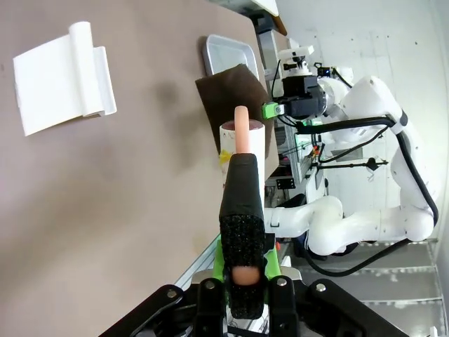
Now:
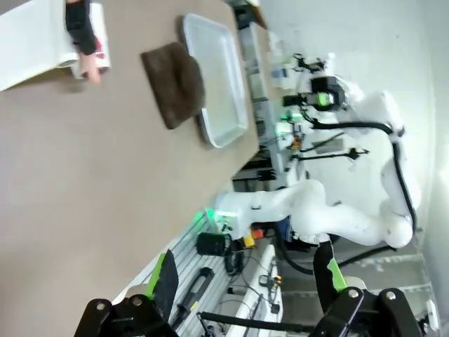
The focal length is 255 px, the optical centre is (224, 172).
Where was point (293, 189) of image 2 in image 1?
[311, 206]
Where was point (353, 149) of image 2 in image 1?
[372, 159]
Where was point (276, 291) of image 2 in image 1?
hidden
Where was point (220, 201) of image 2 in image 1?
hidden
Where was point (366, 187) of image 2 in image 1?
[384, 195]
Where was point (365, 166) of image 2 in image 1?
[384, 176]
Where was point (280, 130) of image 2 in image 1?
[300, 140]
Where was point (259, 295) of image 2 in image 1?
hidden
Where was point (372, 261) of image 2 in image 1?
[387, 271]
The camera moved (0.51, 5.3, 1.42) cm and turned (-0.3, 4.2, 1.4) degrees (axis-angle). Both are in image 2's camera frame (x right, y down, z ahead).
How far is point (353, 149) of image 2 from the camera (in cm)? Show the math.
Match in image 1: (372, 159)
Lens distortion: too large to triangulate
Estimated depth ≈ 212.8 cm
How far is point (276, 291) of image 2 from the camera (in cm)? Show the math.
Match in image 1: hidden, so can't triangulate
Estimated depth ≈ 119.1 cm
